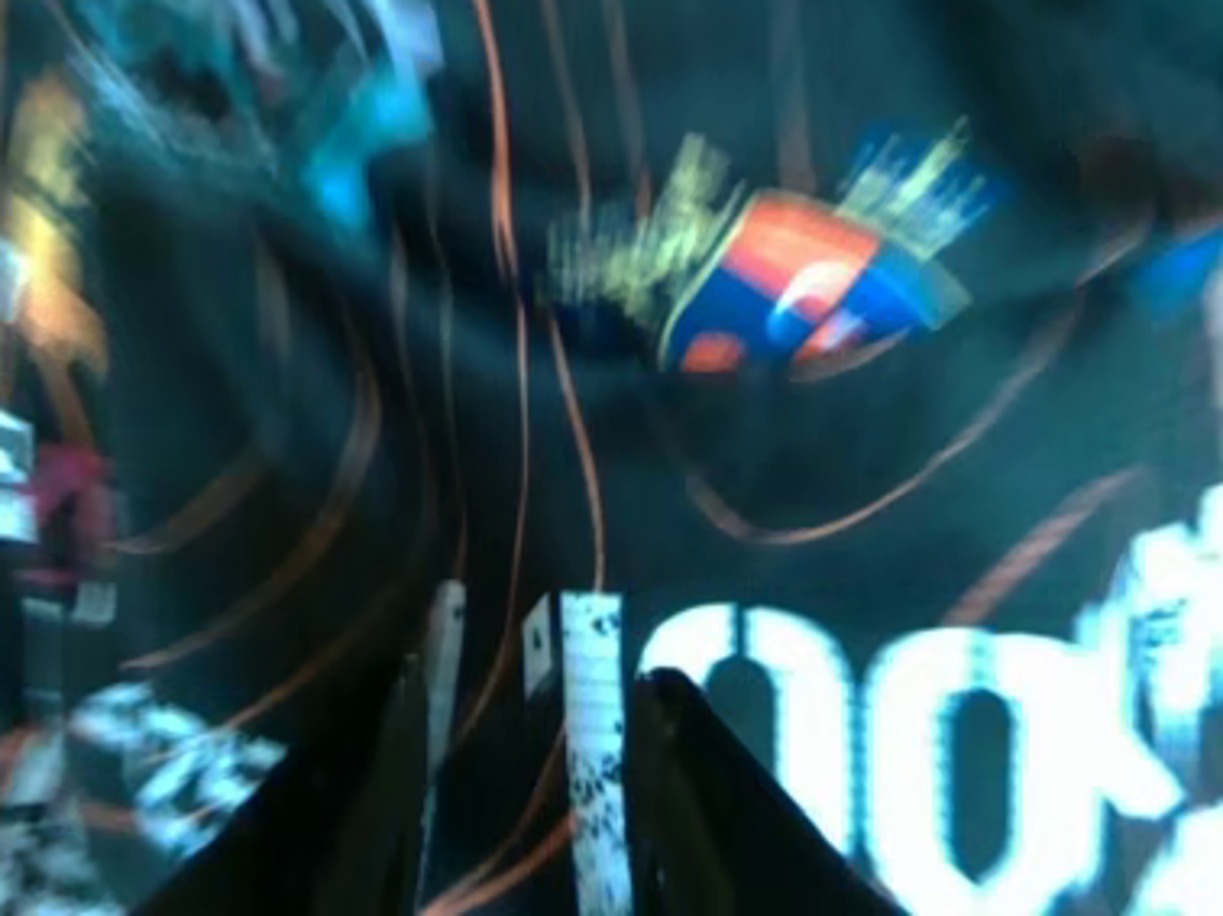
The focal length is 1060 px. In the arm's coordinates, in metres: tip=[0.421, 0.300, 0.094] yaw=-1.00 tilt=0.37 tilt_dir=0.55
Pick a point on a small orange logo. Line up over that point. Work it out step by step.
Small orange logo: at (794, 283)
Spot straight below the gripper: (524, 488)
Gap right in the picture: about 0.046 m
Gap up in the picture: about 0.036 m
Picture right, in the arm's axes = (cos(yaw), sin(yaw)) = (cos(-1.00), sin(-1.00)) = (0.540, -0.841)
Picture up, in the arm's axes = (-sin(yaw), cos(yaw)) = (0.841, 0.540)
Move = gap right * picture right + gap up * picture up = 0.046 * (0.540, -0.841) + 0.036 * (0.841, 0.540) = (0.055, -0.019) m
Target = tip + move = (0.421, 0.300) + (0.055, -0.019) = (0.476, 0.281) m
Distance to move = sqrt(0.055^2 + (-0.019)^2) = 0.058 m
Lined up already (within 0.02 m)? 0.058 >= 0.02, so no
